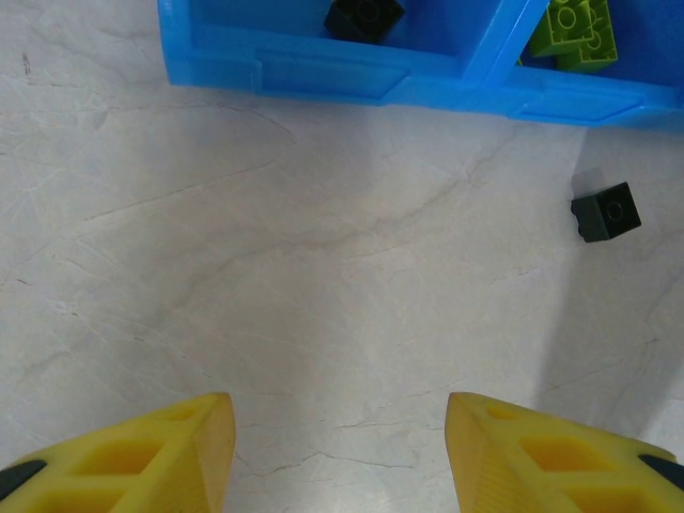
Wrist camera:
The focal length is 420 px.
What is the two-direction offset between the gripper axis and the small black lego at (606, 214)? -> It's 17.8 cm right and 2.2 cm down in the gripper's frame.
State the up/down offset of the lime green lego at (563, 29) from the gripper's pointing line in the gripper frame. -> About 8.7 cm up.
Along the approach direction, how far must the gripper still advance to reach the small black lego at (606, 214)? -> Roughly 19.0 cm ahead of the tips.
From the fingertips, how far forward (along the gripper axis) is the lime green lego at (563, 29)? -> Around 22.3 cm forward.
